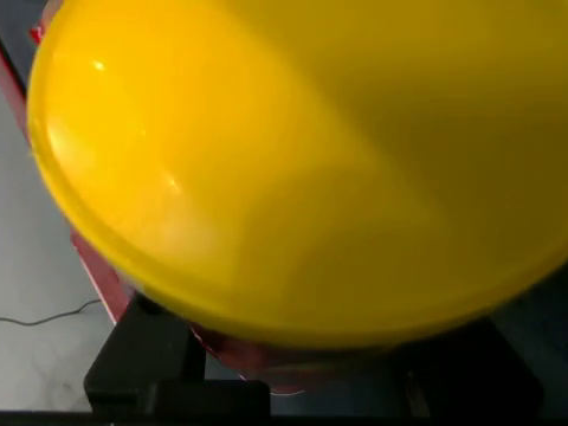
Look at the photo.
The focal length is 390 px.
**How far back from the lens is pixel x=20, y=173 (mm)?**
Pixel x=20, y=173 sits about 1331 mm away.

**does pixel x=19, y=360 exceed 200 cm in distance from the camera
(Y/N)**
N.

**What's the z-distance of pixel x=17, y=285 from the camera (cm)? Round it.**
Roughly 119 cm from the viewpoint.

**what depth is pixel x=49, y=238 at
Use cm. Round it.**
I'd say 127 cm.

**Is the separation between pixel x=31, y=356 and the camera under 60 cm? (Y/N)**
N.

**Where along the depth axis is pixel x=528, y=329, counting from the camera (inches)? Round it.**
15 in, roughly.

